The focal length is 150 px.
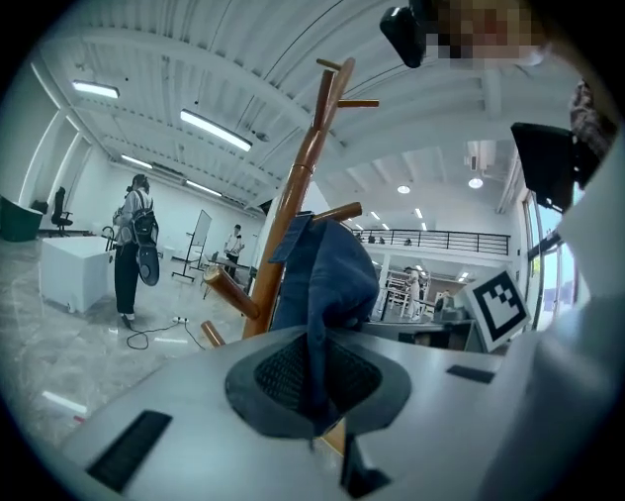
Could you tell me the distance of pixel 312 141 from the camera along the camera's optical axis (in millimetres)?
192

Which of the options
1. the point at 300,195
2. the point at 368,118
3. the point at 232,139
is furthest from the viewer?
the point at 232,139

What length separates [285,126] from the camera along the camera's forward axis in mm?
1829

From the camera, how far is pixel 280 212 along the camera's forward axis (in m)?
0.181

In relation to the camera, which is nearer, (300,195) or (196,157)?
(300,195)

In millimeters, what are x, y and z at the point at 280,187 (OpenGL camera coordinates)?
(-789, 1547, -3467)

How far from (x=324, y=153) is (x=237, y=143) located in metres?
1.406

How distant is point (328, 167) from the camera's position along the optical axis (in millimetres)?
2245

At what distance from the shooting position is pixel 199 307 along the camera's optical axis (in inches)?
86.83

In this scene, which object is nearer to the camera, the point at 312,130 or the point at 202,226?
the point at 312,130

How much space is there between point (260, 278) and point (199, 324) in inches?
95.86

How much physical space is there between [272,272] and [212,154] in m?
4.173

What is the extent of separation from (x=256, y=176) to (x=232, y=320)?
310.8 centimetres

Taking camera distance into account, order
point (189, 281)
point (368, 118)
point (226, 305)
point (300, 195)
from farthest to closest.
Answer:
1. point (189, 281)
2. point (226, 305)
3. point (368, 118)
4. point (300, 195)

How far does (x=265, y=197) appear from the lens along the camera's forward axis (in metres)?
4.213

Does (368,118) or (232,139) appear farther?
(232,139)

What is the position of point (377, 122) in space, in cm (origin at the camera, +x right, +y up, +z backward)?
(79.3, 157.5, -141.4)

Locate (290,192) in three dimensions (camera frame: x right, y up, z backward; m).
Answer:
(-0.029, 0.075, -0.184)

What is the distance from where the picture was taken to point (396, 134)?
1.394 metres

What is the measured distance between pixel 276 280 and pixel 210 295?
146.24 inches

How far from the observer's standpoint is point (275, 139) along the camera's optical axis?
2.126 m

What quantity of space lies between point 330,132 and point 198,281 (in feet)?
15.089

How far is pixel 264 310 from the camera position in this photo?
165 mm
